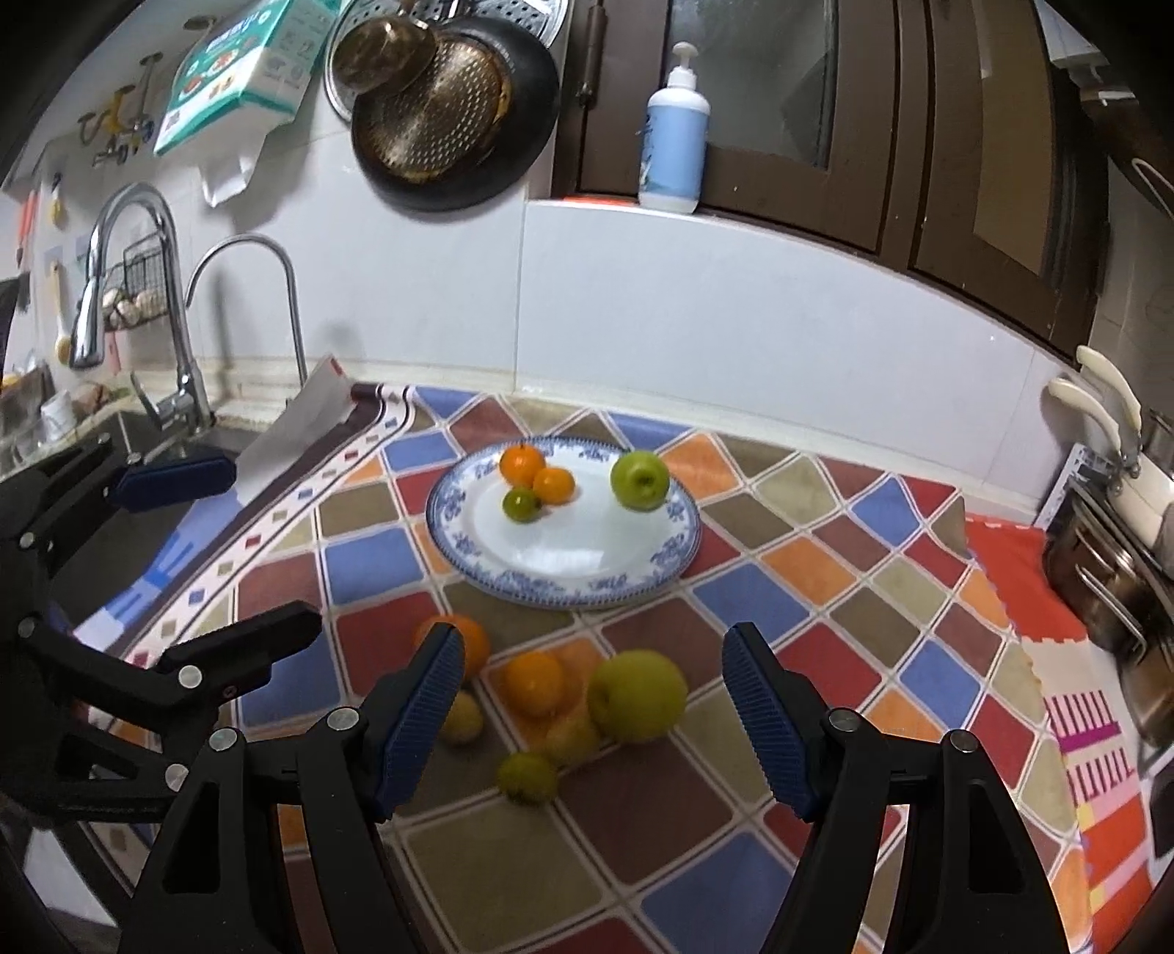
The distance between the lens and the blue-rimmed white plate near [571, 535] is 35 cm.
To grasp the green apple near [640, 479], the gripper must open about 5 cm.
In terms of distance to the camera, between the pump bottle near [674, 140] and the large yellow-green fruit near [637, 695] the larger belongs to the pump bottle.
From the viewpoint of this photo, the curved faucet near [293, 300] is 35 cm away.
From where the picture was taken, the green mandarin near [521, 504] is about 34 cm away.
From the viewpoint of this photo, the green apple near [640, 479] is 36 cm away.
